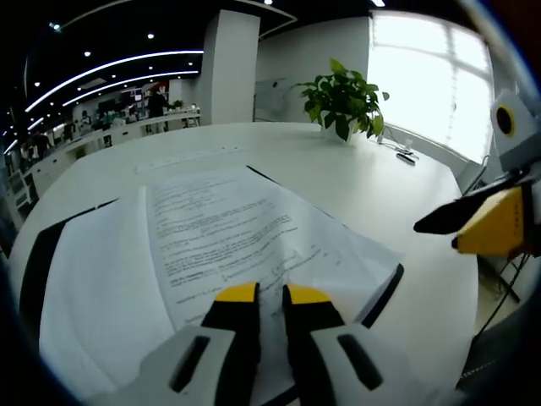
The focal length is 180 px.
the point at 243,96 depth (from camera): 246 cm
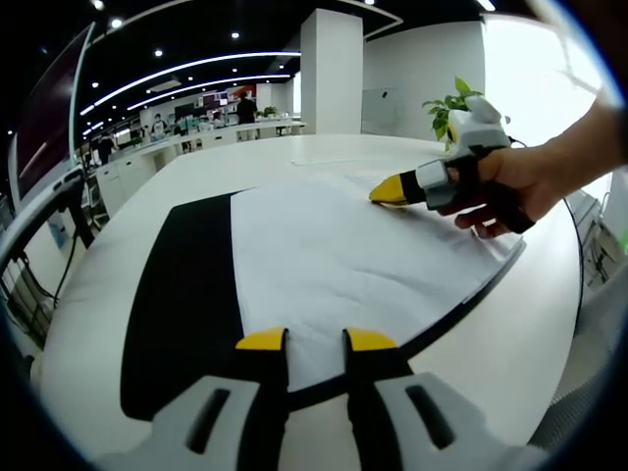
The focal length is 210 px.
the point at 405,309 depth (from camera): 13 cm
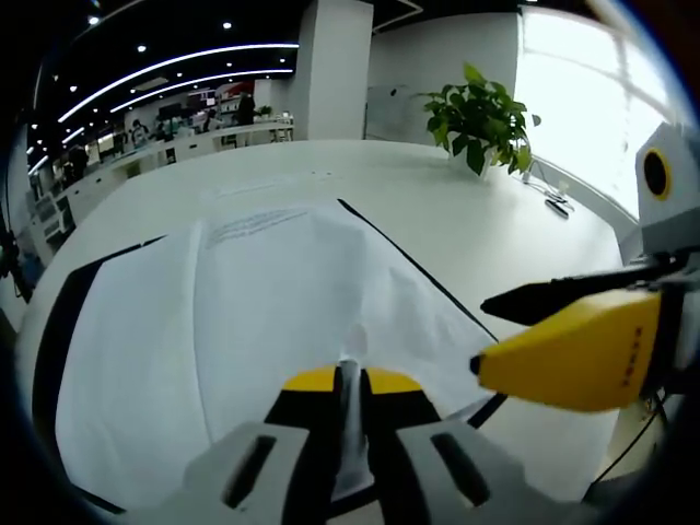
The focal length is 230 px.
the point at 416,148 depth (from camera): 96 cm
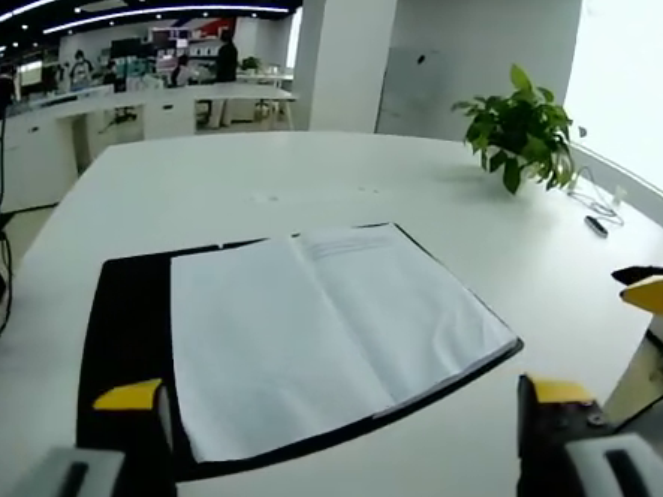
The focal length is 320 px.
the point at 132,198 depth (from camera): 54 cm
